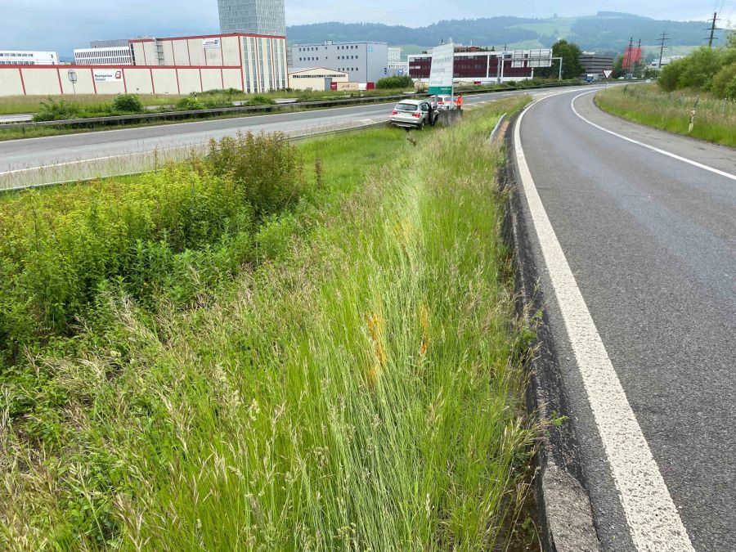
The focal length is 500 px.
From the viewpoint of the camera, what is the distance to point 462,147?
35.0 ft

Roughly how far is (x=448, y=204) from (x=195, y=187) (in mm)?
3556

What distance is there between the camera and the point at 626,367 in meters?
3.17

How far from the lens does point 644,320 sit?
3795mm

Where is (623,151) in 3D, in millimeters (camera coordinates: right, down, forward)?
(7040, -3424, 13641)

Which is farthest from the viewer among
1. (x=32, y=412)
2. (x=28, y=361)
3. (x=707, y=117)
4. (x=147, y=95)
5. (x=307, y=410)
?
(x=147, y=95)

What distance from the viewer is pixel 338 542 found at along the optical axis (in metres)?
1.72

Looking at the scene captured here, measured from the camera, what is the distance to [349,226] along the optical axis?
5.87 metres

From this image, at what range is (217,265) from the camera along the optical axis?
18.6ft

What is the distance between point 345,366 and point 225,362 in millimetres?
827

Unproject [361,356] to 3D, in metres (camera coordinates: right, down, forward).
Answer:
(-0.04, 0.44, 2.71)

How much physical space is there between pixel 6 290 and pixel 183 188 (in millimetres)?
2878

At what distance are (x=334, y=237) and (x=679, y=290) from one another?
334 cm

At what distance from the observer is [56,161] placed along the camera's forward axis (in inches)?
479

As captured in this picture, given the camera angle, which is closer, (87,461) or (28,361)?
(87,461)

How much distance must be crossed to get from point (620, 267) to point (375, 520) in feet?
13.6

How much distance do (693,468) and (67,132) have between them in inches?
940

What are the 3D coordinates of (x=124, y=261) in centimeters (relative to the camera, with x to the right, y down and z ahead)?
(-259, -16, 527)

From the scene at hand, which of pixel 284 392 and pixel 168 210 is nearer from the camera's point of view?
pixel 284 392

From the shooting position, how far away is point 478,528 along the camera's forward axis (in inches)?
68.4

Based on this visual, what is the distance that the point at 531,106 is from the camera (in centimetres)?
3862

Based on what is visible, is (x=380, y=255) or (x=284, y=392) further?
(x=380, y=255)

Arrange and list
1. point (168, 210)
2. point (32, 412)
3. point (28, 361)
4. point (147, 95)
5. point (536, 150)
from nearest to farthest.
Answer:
point (32, 412)
point (28, 361)
point (168, 210)
point (536, 150)
point (147, 95)
